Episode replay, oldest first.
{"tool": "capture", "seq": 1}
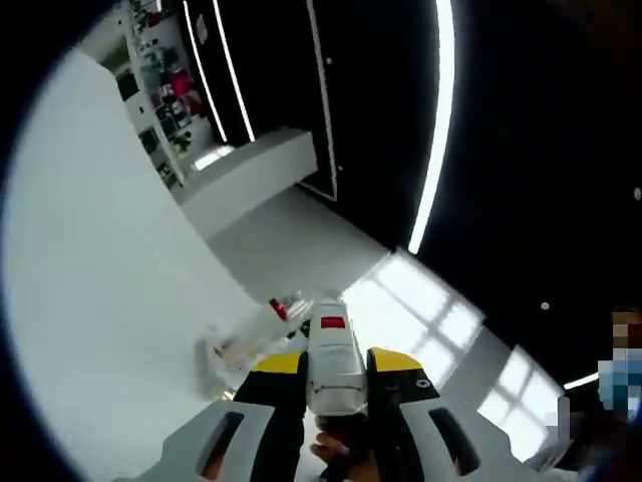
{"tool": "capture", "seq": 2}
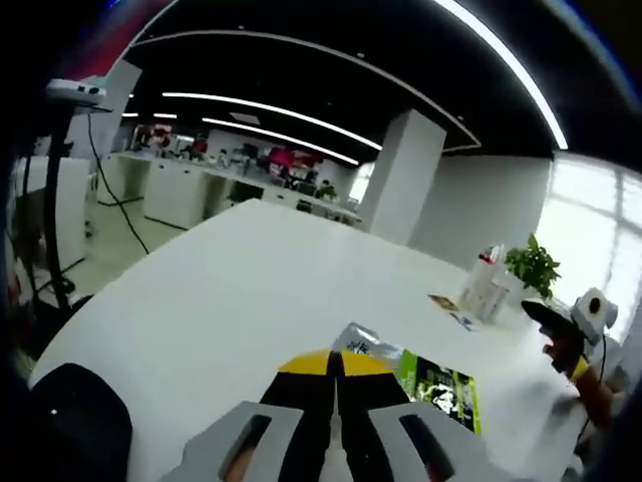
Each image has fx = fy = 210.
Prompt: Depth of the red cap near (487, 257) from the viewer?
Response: The red cap near (487, 257) sits 15.8 inches from the camera.

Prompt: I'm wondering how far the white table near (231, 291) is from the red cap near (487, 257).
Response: Going straight from the red cap near (487, 257) to the white table near (231, 291) covers 20.1 inches.

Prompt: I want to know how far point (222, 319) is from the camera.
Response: In this image, the depth of point (222, 319) is roughly 6.1 inches.

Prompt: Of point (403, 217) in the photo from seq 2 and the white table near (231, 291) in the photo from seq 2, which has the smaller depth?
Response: Between point (403, 217) in the photo from seq 2 and the white table near (231, 291) in the photo from seq 2, the lens is nearest to the white table near (231, 291) in the photo from seq 2.

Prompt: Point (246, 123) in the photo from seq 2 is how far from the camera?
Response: The distance from the camera to point (246, 123) in the photo from seq 2 is 180.2 inches.

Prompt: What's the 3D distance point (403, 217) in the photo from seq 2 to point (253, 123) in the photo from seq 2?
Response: The distance from point (403, 217) in the photo from seq 2 to point (253, 123) in the photo from seq 2 is 180.2 inches.

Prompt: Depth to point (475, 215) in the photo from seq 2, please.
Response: Point (475, 215) in the photo from seq 2 appears at a camera distance of 103.2 inches.

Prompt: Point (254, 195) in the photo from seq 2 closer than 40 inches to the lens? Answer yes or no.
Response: no

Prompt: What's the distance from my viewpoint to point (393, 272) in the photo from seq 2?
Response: Relative to the camera, point (393, 272) in the photo from seq 2 sits at a depth of 20.3 inches.

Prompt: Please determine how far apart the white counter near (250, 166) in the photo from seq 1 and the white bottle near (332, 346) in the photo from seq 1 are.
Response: From the white counter near (250, 166) in the photo from seq 1 to the white bottle near (332, 346) in the photo from seq 1 it is 113.1 inches.

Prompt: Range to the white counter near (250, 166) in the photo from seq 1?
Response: The white counter near (250, 166) in the photo from seq 1 is at a depth of 98.2 inches.

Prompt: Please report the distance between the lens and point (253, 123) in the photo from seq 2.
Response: Point (253, 123) in the photo from seq 2 lies at roughly 181.1 inches from the camera.

